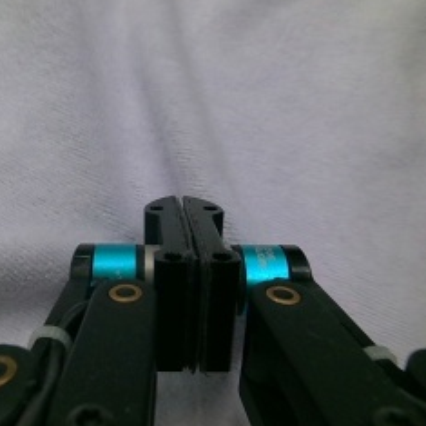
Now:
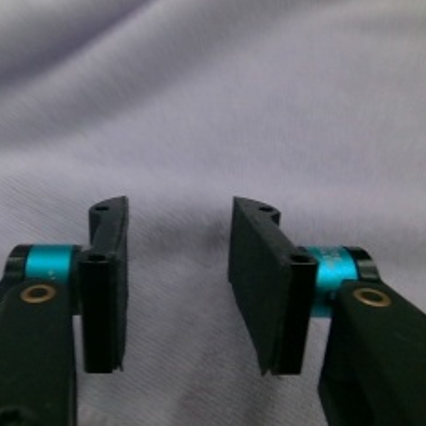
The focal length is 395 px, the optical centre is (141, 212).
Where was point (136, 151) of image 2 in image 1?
[49, 191]
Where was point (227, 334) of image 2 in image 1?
hidden
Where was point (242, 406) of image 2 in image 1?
out of view
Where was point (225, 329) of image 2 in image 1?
hidden
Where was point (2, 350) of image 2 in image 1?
on the gripper
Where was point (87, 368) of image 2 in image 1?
on the gripper
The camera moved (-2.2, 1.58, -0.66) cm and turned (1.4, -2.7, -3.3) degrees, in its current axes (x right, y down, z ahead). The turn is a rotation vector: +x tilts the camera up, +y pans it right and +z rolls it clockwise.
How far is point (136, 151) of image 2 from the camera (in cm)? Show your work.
Same point in image 1: (49, 191)
Lens distortion: small
Without the rotation = (49, 191) rotated by (-1.4, 2.7, 3.3) degrees = (70, 196)
Parallax in x = 70 - 136 = -66 px
Pixels from centre = 70 - 141 = -71 px
Depth = (focal length · move right - pixels from centre · move ahead) / parallax = (395 · (-2.2) - (-71) · (-0.66)) / (-66) = (-869 - 46.86) / (-66) = -915.86 / (-66) = 13.9 cm
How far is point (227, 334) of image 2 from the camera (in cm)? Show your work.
Same point in image 1: hidden, so can't triangulate
Depth ≈ 10.8 cm
